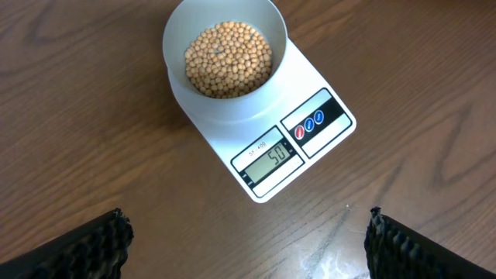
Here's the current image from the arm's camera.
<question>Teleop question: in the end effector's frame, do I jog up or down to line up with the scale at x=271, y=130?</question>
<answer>Down</answer>
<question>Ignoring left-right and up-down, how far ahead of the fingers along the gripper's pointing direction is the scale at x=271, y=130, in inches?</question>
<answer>7.5 in</answer>
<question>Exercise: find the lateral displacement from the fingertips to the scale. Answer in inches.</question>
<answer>Right 1.0 in</answer>
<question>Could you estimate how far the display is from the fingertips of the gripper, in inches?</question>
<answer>7.6 in</answer>
